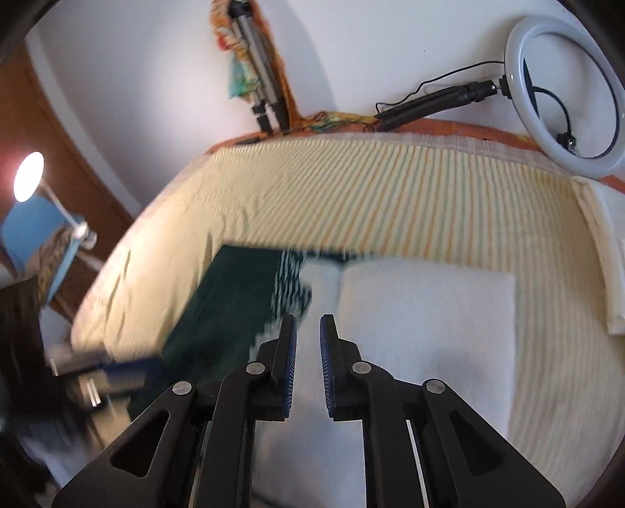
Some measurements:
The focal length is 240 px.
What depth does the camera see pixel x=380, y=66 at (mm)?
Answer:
308 mm
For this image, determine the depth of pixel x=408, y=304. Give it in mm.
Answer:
135 mm
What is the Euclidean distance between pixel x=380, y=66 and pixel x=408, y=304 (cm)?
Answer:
41.5 cm
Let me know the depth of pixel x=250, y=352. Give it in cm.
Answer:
14.6 cm
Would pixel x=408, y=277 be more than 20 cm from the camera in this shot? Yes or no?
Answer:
no
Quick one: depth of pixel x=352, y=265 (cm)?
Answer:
16.5 cm
